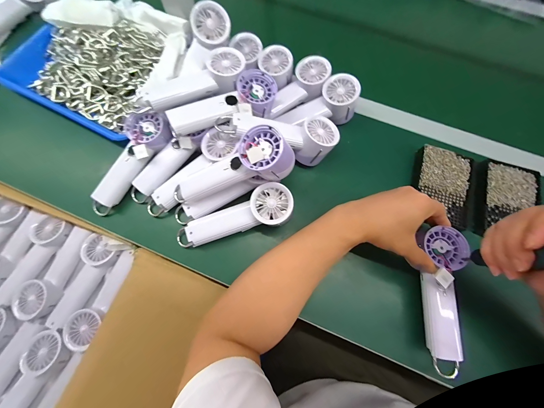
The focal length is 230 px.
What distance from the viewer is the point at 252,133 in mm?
316

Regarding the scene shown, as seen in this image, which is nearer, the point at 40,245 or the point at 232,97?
the point at 232,97

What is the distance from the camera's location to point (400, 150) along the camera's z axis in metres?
0.443

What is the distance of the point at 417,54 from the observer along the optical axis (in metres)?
0.613

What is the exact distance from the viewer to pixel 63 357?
0.389 m

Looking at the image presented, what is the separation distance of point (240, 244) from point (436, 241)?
29.9 cm

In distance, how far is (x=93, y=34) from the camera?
1.572ft

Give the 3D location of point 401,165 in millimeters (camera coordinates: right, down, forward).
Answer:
(240, -72, 432)

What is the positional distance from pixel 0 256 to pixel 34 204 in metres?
0.117

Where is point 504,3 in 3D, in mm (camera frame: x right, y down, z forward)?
(592, -510, 593)

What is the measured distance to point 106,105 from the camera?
1.480 ft

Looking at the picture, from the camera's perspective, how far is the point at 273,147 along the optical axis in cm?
30.7

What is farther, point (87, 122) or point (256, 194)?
point (87, 122)

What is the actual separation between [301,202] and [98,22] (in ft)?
1.792

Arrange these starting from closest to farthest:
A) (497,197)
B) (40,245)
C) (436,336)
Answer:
(436,336)
(497,197)
(40,245)

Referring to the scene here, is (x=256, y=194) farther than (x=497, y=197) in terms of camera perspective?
No

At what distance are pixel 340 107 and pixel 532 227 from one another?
0.299 meters

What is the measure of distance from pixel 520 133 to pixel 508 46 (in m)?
0.266

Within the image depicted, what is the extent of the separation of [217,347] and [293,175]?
0.289m

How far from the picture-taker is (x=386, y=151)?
438 mm

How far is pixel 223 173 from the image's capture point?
360 mm

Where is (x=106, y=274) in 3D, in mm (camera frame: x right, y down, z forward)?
(-309, 130, 434)

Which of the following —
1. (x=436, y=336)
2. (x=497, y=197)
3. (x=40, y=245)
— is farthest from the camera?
(x=40, y=245)
